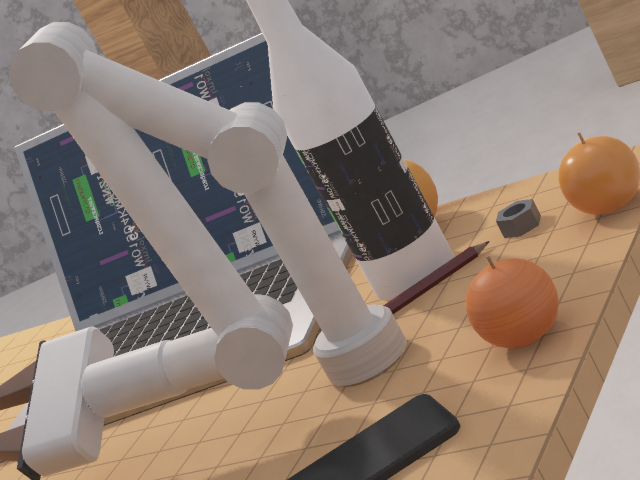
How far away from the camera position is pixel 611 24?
369.8 centimetres

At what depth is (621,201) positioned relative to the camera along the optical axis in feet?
3.880

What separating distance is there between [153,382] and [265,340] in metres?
0.104

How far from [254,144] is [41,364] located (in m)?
0.276

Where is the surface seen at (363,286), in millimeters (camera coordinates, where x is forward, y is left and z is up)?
(1327, -38, -41)

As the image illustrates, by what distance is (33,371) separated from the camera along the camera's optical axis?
4.014ft

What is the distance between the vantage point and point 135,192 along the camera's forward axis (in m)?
1.095

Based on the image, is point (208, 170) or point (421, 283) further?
point (208, 170)

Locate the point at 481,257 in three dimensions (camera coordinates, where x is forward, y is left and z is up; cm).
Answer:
(125.4, -13.5, -1.5)

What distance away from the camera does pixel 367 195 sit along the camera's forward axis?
122.8cm

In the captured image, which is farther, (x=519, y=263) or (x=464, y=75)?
(x=464, y=75)

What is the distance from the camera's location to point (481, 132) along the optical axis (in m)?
4.001

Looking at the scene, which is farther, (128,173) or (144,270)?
(144,270)

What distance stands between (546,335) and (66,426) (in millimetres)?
373

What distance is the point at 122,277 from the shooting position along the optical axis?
1552 millimetres

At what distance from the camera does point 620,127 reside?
3529 mm

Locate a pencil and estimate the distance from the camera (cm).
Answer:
(435, 277), 124.4 cm
